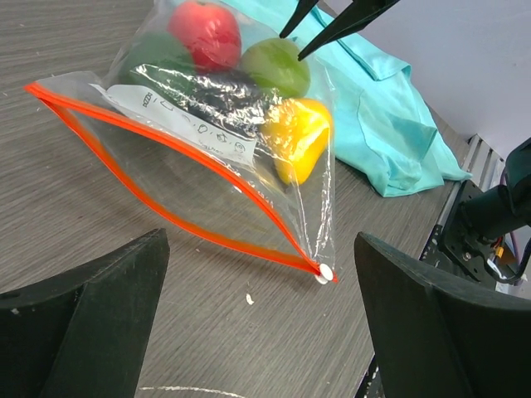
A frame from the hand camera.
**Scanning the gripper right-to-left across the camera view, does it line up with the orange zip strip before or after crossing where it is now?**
after

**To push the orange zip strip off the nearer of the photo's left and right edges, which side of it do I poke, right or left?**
right

